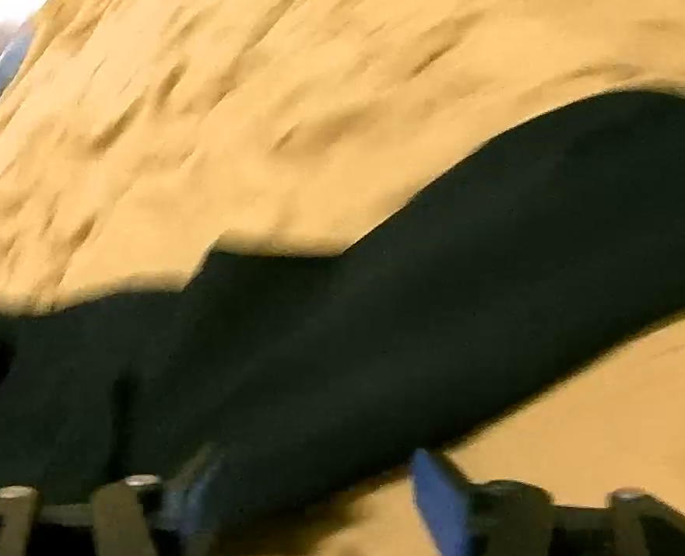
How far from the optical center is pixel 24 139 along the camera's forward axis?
25.38 inches

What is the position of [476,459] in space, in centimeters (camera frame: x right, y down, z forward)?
(4.0, 5.3, 16.3)

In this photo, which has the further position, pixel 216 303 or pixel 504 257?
pixel 216 303

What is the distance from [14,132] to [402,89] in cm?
58.1

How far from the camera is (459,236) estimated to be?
22.4cm

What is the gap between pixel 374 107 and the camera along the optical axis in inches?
13.89

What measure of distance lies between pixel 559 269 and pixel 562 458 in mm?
61

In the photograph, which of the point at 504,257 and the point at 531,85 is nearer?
the point at 504,257

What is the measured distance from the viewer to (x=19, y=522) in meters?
0.070

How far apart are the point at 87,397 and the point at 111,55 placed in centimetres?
52.3

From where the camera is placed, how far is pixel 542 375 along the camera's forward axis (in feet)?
0.535

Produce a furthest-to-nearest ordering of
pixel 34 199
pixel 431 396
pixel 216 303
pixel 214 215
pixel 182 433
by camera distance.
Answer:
pixel 34 199 > pixel 214 215 > pixel 216 303 > pixel 182 433 > pixel 431 396

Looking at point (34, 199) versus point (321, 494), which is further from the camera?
point (34, 199)

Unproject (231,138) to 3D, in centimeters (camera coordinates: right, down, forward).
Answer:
(-8.9, -11.4, 46.0)

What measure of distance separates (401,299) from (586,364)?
0.080 metres

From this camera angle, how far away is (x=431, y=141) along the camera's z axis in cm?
31.1

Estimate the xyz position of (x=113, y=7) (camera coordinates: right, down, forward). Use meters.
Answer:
(-0.367, -0.448, 0.828)

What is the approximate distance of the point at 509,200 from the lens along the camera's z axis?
0.218 metres

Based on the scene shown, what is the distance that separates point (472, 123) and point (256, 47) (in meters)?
0.276

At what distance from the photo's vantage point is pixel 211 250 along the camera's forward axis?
0.317 metres

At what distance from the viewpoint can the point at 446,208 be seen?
0.818 ft

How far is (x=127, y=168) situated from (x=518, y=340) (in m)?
0.497

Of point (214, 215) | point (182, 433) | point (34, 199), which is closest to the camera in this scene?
point (182, 433)
